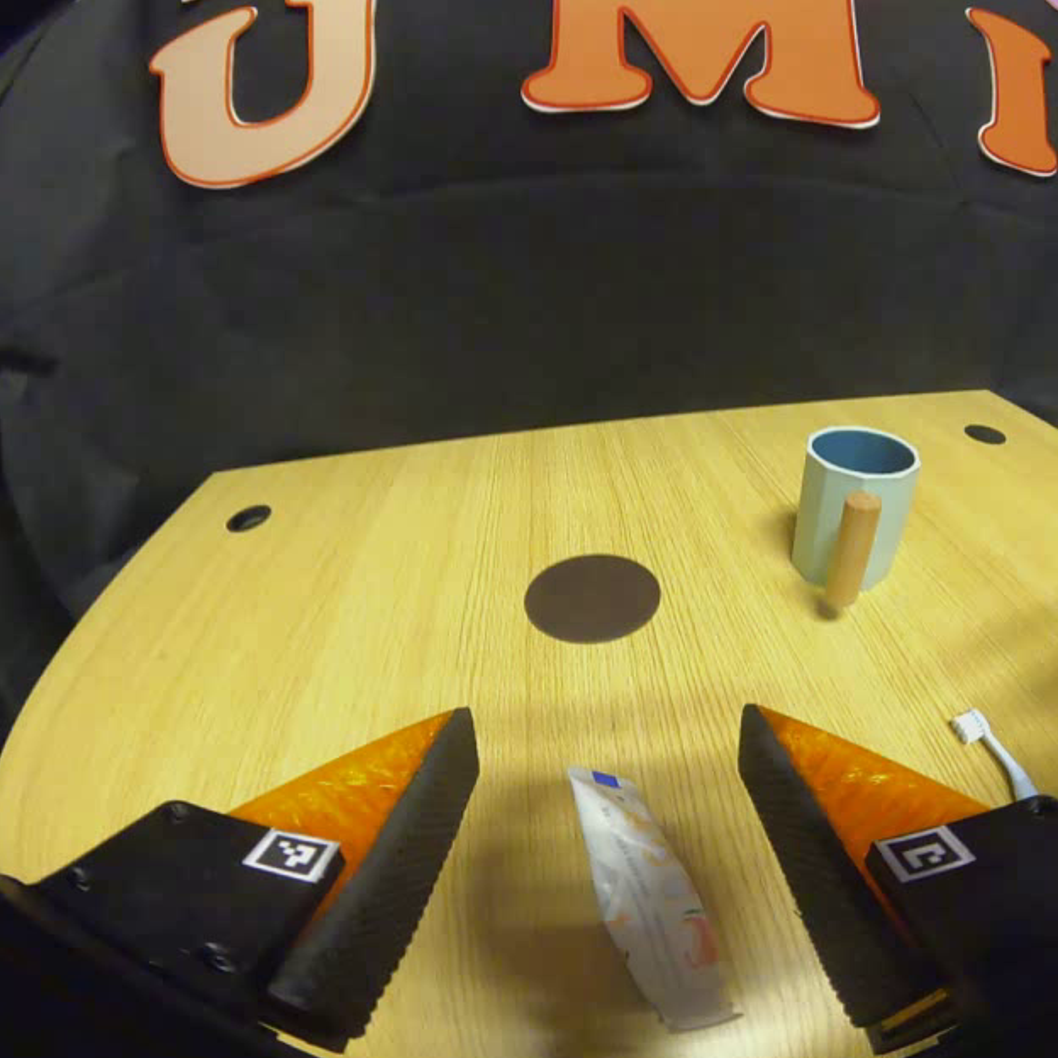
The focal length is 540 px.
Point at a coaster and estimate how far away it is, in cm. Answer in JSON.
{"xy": [592, 599], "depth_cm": 31.6}
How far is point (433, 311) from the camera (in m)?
0.46
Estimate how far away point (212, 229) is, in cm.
36.5
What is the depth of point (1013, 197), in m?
0.40
